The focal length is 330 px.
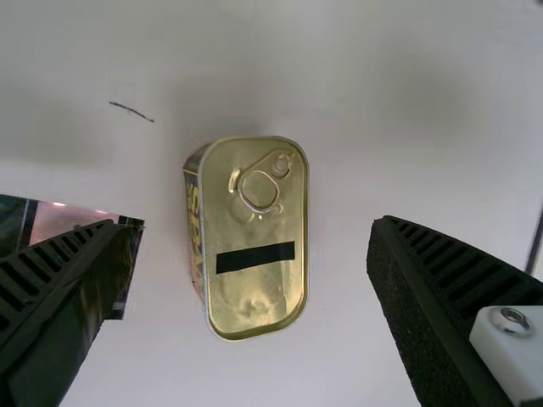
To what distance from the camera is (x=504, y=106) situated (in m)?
0.28

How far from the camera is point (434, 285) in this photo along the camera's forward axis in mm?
80

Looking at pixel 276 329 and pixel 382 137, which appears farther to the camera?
pixel 382 137

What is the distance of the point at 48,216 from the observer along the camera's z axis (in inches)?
6.35

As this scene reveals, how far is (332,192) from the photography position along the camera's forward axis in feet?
0.73

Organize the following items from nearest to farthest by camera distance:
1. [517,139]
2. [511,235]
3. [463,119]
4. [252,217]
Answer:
1. [252,217]
2. [463,119]
3. [517,139]
4. [511,235]

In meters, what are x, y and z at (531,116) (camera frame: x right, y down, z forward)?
(0.234, -0.074, 0.295)

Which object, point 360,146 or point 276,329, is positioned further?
point 360,146

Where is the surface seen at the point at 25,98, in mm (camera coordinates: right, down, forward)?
(-113, -46, 150)

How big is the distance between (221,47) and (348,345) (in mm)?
225

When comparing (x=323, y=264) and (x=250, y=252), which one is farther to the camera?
(x=323, y=264)

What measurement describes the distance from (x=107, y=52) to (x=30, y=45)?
3.1 cm

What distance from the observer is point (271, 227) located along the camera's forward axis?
15.1cm

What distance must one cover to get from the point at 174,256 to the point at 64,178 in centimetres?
6.9

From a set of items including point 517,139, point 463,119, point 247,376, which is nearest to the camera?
point 247,376

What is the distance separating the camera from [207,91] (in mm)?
181

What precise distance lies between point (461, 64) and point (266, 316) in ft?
0.77

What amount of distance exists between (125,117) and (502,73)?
29.1 centimetres

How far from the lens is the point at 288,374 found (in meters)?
0.23

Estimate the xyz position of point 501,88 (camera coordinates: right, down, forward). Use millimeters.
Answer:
(192, -91, 273)

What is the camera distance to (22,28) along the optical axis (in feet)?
0.48

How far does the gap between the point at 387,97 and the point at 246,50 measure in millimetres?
103

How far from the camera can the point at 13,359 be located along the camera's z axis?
0.06 m
